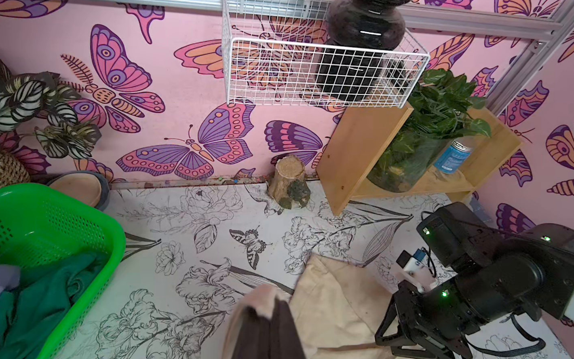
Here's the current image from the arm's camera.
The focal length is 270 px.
**Question:** Please report the distance between the lens and point (373, 72). Give it in centimetres. Tell me briefly.
**Answer:** Roughly 37.4 centimeters.

**Question:** Please report the distance between the lens and point (334, 244). Give it in centimetres. Tell me briefly.
**Answer:** Roughly 62.4 centimeters.

**Question:** Please report the distance between the lens and point (143, 200). Give it in centimetres. Tell me briefly.
**Answer:** Roughly 59.5 centimeters.

**Question:** Please report the distance between the lens and point (90, 289). Give it in centimetres. Tell me briefly.
**Answer:** Roughly 38.6 centimeters.

**Question:** Please report the distance between the lens and point (109, 201). Give it in centimetres. Tell me briefly.
**Answer:** Roughly 57.7 centimeters.

**Question:** Please report the distance between the lens and point (478, 298). Give it in centimetres. Tell me briefly.
**Answer:** Roughly 32.2 centimeters.

